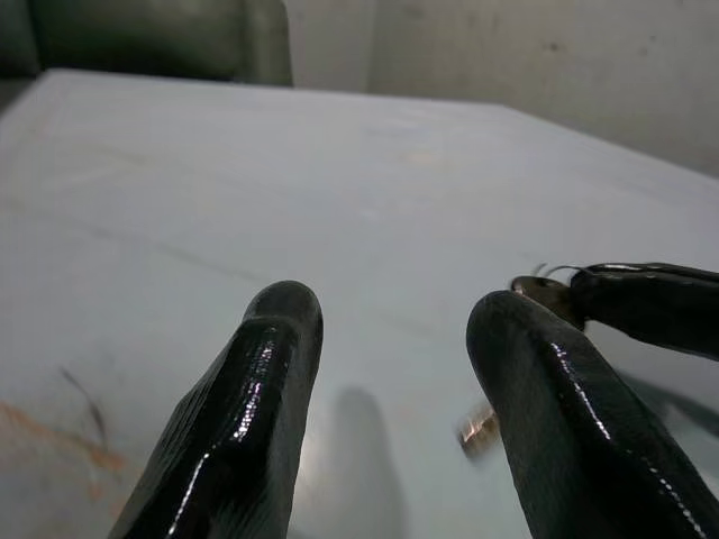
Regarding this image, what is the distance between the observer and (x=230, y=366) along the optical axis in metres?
0.066

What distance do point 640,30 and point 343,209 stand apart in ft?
2.769

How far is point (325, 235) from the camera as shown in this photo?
297 millimetres

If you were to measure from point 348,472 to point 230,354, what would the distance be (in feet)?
0.319

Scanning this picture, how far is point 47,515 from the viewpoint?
0.125 m

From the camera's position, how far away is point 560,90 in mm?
933

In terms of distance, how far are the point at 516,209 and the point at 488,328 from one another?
12.38 inches

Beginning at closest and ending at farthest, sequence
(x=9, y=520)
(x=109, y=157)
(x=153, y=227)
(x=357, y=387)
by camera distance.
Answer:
(x=9, y=520), (x=357, y=387), (x=153, y=227), (x=109, y=157)

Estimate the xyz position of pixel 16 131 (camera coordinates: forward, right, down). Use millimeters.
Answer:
(404, -313, -122)

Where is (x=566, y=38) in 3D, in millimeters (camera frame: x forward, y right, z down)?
(915, 416, -468)

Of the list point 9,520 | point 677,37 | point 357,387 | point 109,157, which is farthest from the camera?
point 677,37

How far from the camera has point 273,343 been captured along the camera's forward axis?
7.1 centimetres

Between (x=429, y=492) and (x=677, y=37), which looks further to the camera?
(x=677, y=37)

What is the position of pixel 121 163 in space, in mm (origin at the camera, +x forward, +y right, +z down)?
(367, -197, -85)

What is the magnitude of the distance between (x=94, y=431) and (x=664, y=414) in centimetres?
22.2

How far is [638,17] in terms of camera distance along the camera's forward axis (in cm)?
84.5

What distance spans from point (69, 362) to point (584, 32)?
1039 mm

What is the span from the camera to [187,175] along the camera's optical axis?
359mm

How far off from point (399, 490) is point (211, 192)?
26.1 centimetres

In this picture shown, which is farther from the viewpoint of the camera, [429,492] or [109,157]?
[109,157]

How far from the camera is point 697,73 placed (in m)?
0.819

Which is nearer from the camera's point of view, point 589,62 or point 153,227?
point 153,227

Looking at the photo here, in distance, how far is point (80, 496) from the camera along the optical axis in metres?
0.131
